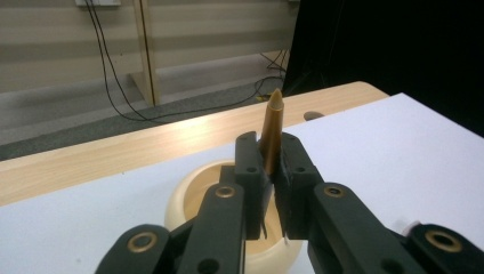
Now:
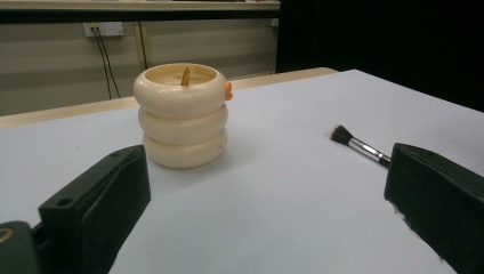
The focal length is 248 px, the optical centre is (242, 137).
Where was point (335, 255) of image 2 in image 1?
out of view
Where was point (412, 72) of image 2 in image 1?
[448, 81]
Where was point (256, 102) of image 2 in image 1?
hidden
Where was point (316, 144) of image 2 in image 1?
hidden
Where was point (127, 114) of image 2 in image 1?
[139, 182]
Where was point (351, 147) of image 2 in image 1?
hidden
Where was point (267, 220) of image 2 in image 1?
out of view
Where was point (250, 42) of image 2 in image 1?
[262, 18]
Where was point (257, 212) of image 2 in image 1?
out of view
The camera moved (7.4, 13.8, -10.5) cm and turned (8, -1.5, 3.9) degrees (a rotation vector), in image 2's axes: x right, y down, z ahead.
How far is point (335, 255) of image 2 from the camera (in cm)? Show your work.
In image 1: out of view, so can't triangulate
Depth ≈ 20.7 cm
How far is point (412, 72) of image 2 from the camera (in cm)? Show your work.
In image 1: (448, 81)
Lens distortion: small
Without the rotation = (448, 81) rotated by (-8, 1.5, -3.9) degrees = (451, 102)
Disparity in x = 451 − 412 = 39 px
Pixels from centre = 451 − 242 = 209 px
Depth = (focal length × move right − pixels from centre × move ahead) / disparity = (248 × 7.4 − 209 × (-10.5)) / 39 = (1835.2 − (-2194.5)) / 39 = 4029.7 / 39 = 103.3 cm
